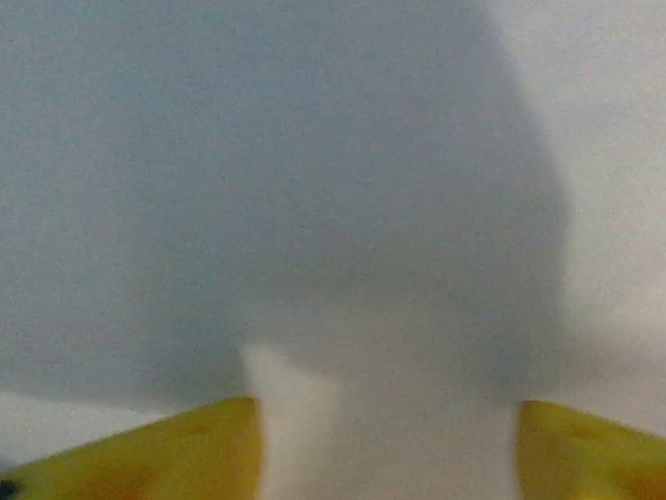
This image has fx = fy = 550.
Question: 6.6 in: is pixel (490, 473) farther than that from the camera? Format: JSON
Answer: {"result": false}

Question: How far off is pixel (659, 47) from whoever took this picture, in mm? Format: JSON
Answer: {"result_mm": 74}

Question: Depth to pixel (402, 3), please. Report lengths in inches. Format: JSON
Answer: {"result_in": 3.0}

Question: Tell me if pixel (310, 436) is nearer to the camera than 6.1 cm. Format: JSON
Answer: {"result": false}

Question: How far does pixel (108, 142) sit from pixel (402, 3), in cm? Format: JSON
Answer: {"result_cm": 4.9}

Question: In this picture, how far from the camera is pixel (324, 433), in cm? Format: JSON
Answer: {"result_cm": 10.1}

